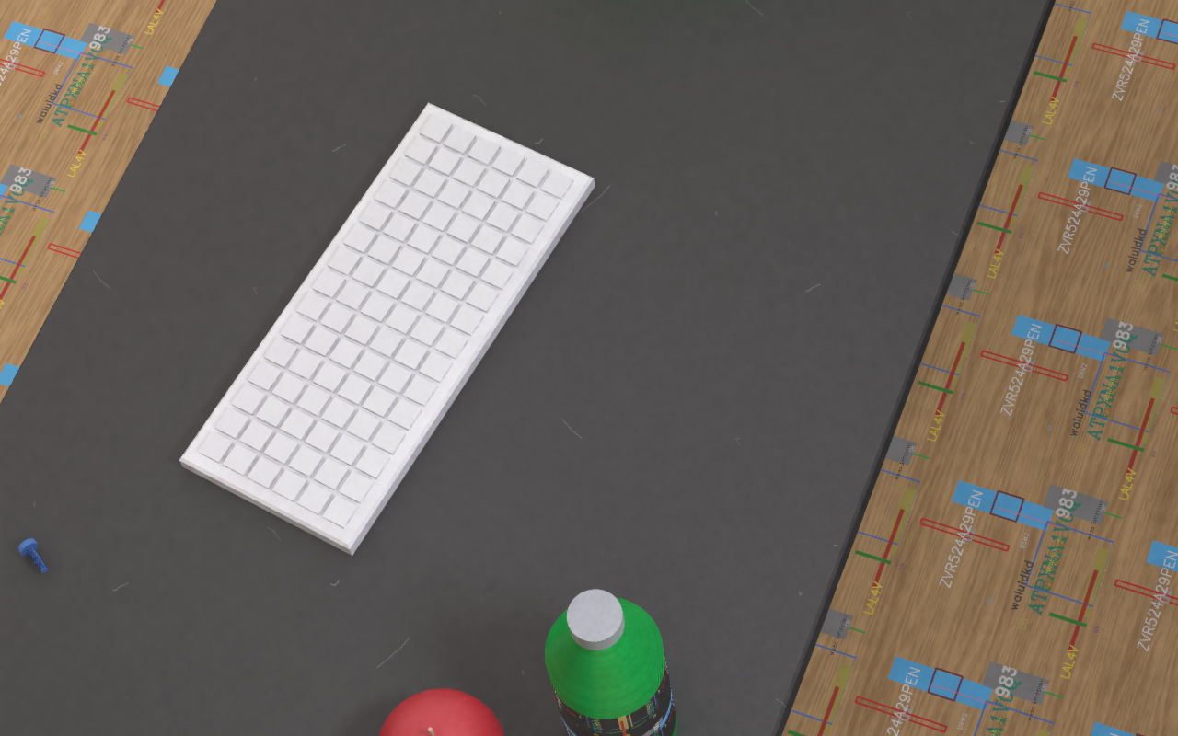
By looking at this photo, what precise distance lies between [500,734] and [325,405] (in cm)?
26.5

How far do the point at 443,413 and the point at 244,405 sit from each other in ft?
0.417

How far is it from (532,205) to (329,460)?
0.219 m

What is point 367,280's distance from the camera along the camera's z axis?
5.443 ft

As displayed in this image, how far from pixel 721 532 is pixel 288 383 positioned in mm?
294

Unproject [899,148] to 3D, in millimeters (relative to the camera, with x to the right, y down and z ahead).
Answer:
(205, -145, 1687)

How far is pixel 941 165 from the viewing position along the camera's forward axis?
5.505ft

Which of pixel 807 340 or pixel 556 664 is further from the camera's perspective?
pixel 807 340

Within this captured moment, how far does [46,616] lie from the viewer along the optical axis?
159.0 centimetres

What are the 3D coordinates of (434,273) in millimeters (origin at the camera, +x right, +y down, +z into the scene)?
(-100, -61, 1657)

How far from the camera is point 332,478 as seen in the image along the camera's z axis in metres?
1.596

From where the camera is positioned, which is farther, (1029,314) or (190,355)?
(1029,314)

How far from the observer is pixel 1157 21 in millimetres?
2532

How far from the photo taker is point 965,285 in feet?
7.934

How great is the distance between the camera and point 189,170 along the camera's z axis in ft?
5.678

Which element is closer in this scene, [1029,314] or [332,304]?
[332,304]

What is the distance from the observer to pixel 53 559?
5.275 ft
